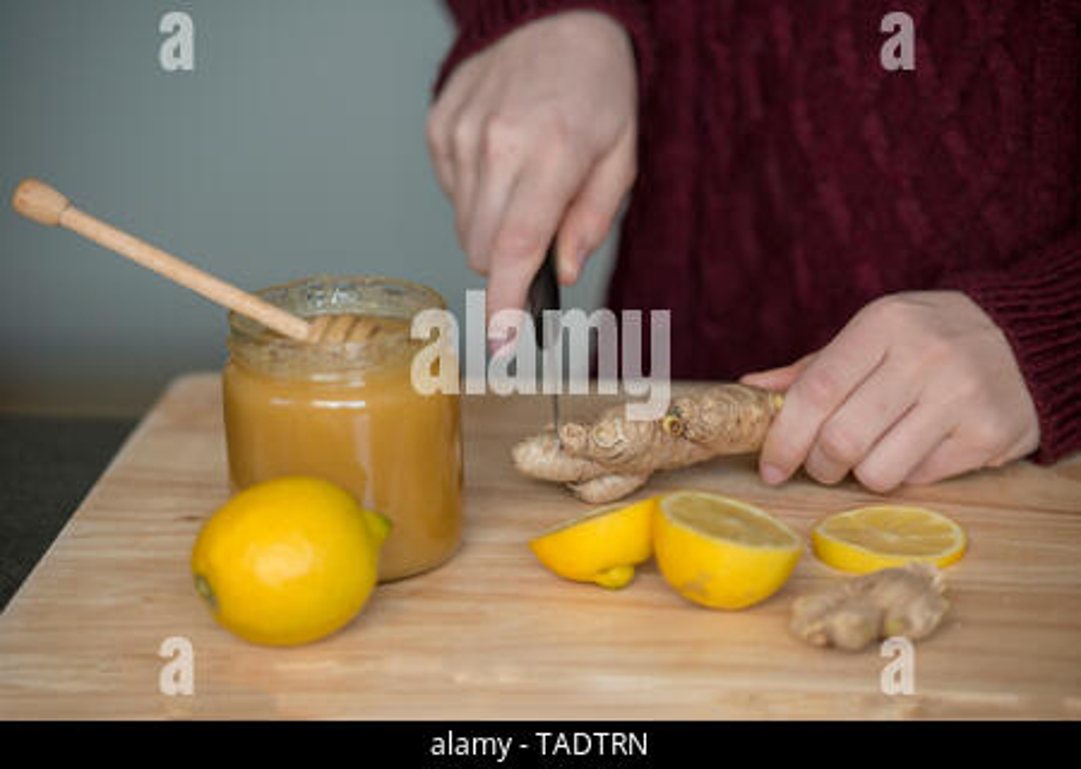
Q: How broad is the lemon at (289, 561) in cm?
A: Roughly 6.4 centimetres
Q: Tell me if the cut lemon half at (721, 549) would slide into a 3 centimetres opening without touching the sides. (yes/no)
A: No
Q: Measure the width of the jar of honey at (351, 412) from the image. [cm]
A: Roughly 9.6 centimetres
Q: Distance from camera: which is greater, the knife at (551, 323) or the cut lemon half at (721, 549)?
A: The knife
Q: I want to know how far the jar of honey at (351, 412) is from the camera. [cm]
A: Roughly 65.5 centimetres
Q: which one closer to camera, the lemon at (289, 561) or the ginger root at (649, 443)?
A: The lemon
